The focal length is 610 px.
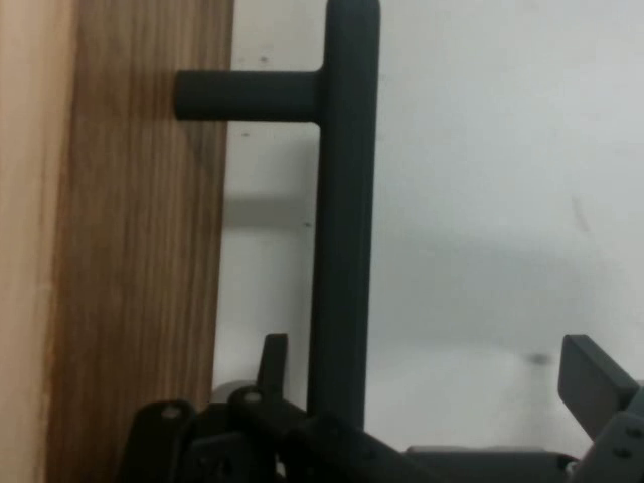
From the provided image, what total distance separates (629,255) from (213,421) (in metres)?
0.162

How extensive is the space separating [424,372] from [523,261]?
2.14 inches

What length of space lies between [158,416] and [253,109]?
79 millimetres

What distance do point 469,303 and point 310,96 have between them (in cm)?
10.9

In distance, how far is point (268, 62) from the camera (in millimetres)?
240

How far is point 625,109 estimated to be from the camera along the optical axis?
0.222 meters

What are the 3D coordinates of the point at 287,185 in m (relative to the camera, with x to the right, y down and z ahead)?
(-0.014, -0.021, 0.235)

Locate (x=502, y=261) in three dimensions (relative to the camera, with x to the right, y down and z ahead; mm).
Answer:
(66, 7, 223)

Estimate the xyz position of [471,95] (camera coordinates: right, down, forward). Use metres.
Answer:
(0.056, -0.055, 0.230)

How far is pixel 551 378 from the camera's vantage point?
8.53 inches

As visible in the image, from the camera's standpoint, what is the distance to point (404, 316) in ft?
0.738

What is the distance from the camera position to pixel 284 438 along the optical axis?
0.112 m

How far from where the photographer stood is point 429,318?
0.734 feet

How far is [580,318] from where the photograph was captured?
217mm

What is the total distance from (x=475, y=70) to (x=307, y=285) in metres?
0.103

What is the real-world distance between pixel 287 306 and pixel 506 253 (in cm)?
8.3

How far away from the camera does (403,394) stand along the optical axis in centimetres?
22.2

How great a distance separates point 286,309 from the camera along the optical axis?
0.230 meters
